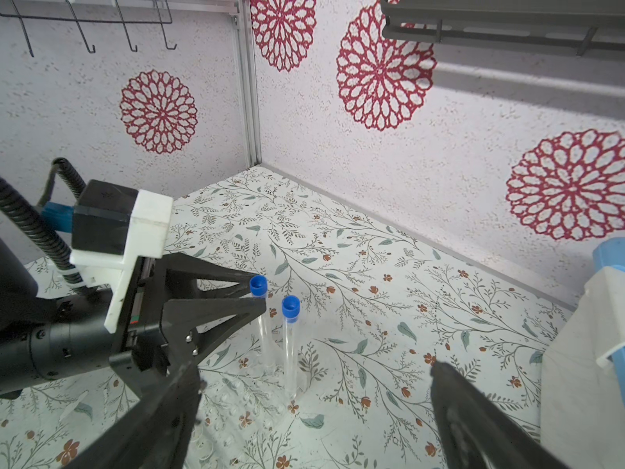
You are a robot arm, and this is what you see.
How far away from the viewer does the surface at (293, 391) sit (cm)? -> Somewhere near 30.5 centimeters.
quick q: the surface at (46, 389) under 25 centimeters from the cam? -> no
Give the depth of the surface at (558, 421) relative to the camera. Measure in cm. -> Roughly 27.2 centimeters.
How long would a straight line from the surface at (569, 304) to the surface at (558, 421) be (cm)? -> ~29.2 centimeters
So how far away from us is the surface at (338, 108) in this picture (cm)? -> 59.9 centimeters.
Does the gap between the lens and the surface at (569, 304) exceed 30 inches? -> no
